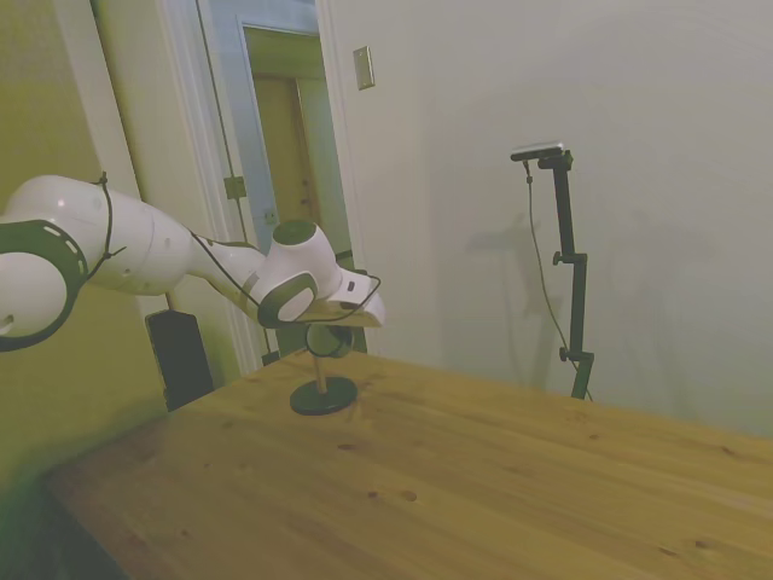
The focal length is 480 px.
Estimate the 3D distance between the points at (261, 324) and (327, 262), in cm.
14.4
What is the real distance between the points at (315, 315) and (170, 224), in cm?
39.7
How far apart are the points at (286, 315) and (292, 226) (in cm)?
14.1
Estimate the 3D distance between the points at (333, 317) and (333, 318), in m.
0.004
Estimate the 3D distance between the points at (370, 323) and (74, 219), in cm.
52.9
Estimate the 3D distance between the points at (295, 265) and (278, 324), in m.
0.097
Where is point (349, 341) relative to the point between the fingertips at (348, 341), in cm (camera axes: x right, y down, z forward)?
0.5, -0.3, -2.5
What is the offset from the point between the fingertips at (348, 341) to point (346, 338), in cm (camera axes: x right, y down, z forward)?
-0.3, -0.8, -3.0
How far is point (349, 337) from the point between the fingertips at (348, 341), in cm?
3.9
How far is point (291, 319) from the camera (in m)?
0.758
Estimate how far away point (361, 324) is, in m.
0.906
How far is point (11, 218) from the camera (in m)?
0.452
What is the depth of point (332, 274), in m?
0.806
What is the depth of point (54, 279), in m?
0.399
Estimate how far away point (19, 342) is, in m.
0.387
